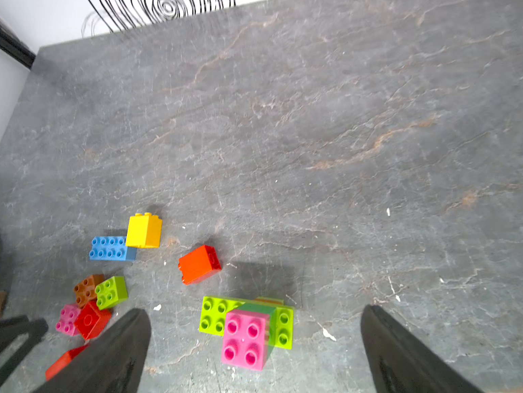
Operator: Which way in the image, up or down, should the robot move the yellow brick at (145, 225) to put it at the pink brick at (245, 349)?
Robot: down
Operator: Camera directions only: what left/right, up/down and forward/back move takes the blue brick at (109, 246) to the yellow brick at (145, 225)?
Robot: right by 2.4 inches; up by 1.2 inches; back by 0.7 inches
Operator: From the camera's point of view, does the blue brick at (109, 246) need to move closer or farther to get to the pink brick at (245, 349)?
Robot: closer
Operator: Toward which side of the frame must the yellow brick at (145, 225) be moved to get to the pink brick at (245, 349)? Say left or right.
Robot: right
